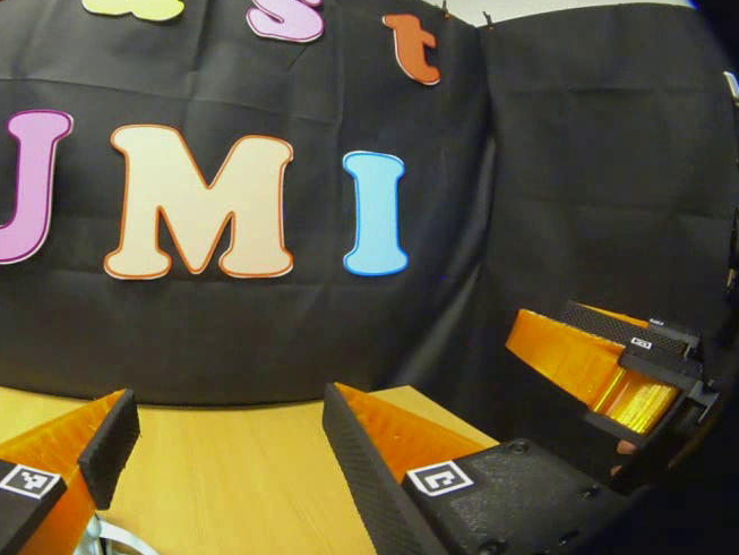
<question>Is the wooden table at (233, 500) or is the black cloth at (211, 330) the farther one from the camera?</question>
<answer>The black cloth.</answer>
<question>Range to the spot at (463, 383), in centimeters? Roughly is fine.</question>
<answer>101 centimeters.</answer>
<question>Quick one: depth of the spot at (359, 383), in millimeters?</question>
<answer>843 millimeters.</answer>
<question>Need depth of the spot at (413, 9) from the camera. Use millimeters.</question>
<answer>736 millimeters.</answer>
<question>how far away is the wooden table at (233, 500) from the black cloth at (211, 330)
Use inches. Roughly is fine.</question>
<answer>14 inches.</answer>
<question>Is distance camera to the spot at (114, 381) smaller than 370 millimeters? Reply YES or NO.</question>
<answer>NO.</answer>
